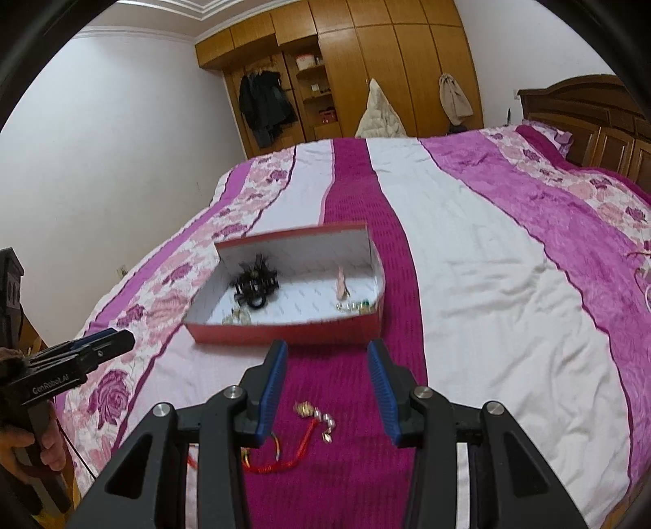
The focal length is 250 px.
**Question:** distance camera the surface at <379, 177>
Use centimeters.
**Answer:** 88.5 cm

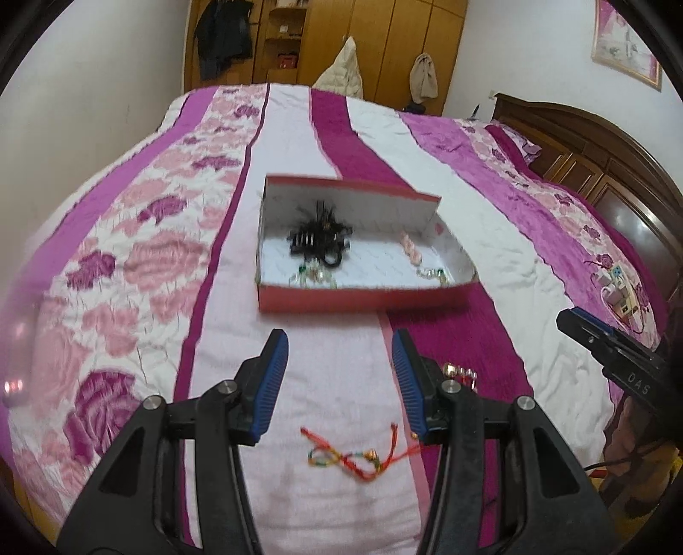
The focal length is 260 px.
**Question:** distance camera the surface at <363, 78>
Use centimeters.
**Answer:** 207.3 cm

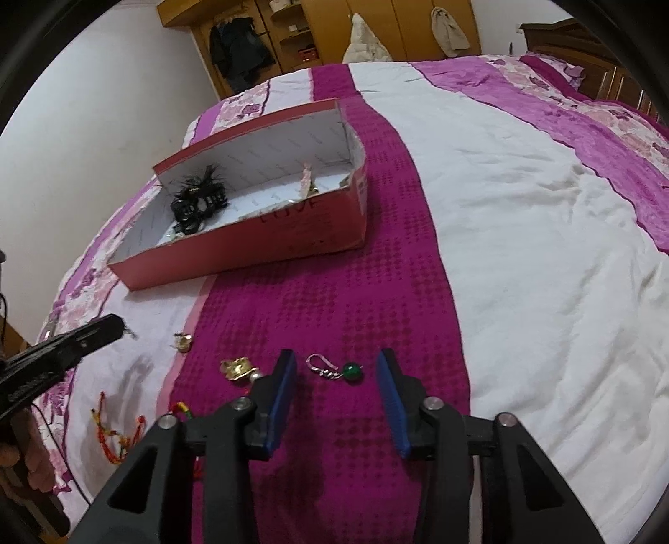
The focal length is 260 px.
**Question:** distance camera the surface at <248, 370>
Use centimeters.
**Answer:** 13.5 cm

